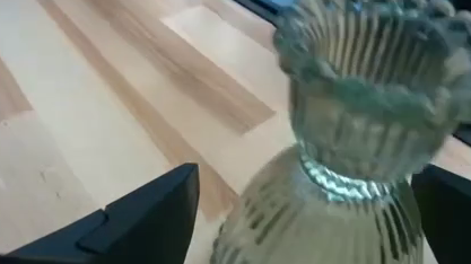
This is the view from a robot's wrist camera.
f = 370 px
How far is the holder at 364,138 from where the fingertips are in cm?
4.8 cm.
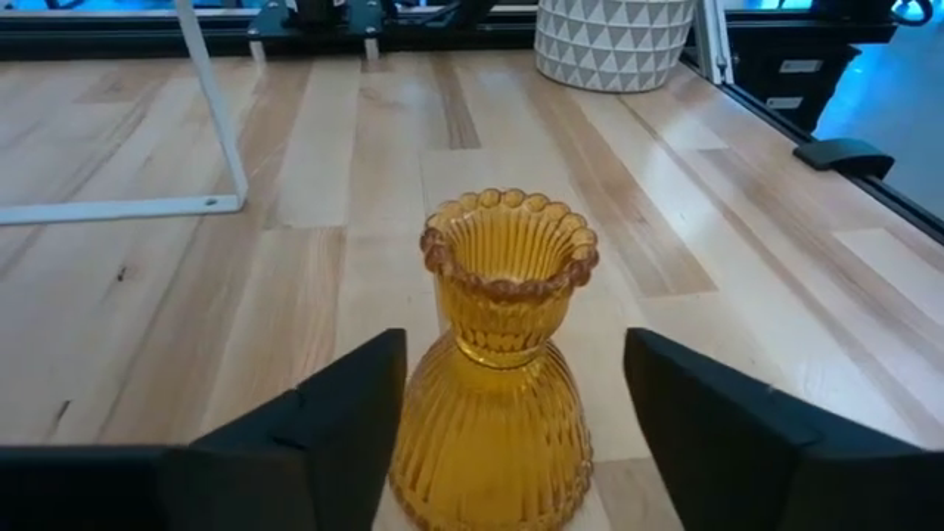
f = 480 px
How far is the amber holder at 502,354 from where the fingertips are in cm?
0.5 cm.
